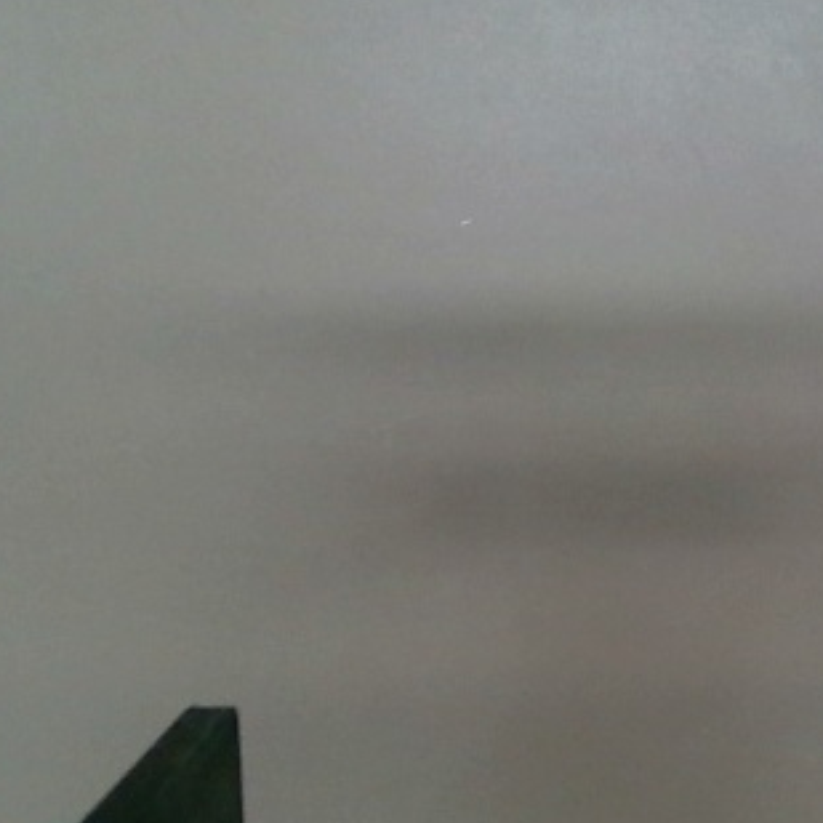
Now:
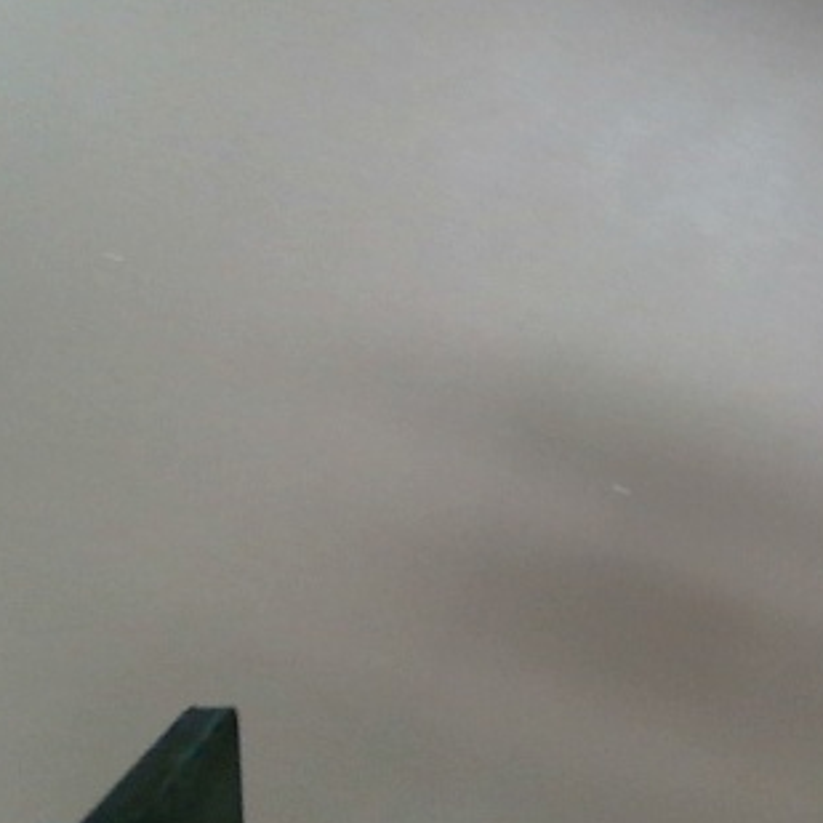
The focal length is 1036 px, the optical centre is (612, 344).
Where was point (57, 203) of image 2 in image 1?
[397, 188]
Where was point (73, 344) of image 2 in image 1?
[455, 317]
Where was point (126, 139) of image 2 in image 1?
[448, 105]
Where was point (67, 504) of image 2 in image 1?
[495, 466]
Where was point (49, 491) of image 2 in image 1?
[473, 460]
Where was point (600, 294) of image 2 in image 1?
out of view
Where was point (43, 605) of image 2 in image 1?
[500, 565]
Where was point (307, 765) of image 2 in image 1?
[789, 622]
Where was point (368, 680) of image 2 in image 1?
out of view
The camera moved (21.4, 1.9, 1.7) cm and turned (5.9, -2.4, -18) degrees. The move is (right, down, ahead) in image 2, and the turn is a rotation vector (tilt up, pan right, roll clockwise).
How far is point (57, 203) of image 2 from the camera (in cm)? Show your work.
Same point in image 1: (397, 188)
Lens distortion: small
Without the rotation = (397, 188) rotated by (-5.9, 2.4, 18) degrees = (485, 244)
Parallax in x = 485 − 57 = 428 px
Pixels from centre = 485 − 612 = -127 px
Depth = (focal length × move right − pixels from centre × move ahead) ÷ parallax = (1036 × 21.4 − (-127) × 1.7) ÷ 428 = (22170.4 − (-215.9)) ÷ 428 = 22386.3 ÷ 428 = 52.3 cm
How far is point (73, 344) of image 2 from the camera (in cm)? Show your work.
Same point in image 1: (455, 317)
Lens distortion: small
Without the rotation = (455, 317) rotated by (-5.9, 2.4, 18) degrees = (498, 382)
Parallax in x = 498 − 73 = 425 px
Pixels from centre = 498 − 612 = -114 px
Depth = (focal length × move right − pixels from centre × move ahead) ÷ parallax = (1036 × 21.4 − (-114) × 1.7) ÷ 425 = (22170.4 − (-193.8)) ÷ 425 = 22364.2 ÷ 425 = 52.6 cm
